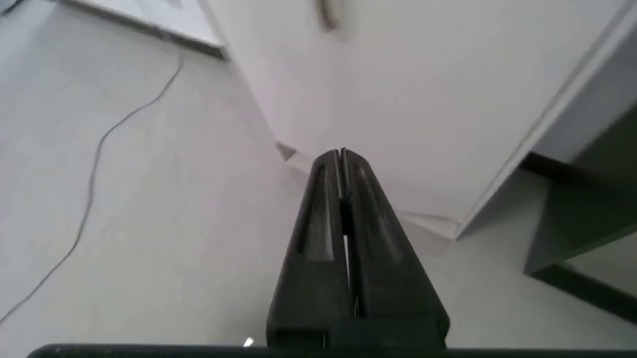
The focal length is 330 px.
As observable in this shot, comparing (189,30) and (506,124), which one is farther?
(189,30)

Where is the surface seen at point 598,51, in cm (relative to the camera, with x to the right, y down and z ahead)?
(26.7, -11.9, 30.1)

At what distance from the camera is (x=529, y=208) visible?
2.940 feet

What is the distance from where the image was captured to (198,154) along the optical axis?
1.18 meters

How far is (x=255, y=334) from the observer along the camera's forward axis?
35.27 inches

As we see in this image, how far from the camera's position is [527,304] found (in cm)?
80.7

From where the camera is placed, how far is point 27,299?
105.6 cm

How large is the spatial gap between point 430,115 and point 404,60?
0.356 ft

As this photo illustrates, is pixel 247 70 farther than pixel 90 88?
No

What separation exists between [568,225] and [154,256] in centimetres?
112.5

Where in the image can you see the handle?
(326, 12)

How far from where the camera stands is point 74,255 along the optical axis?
110.0 cm

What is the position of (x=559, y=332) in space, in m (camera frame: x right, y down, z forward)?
(0.591, 0.372, 0.772)

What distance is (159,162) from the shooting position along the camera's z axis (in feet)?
3.92

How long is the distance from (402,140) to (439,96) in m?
0.15

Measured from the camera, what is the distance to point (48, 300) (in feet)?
3.42

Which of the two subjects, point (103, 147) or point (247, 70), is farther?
point (103, 147)

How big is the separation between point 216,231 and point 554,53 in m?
0.96
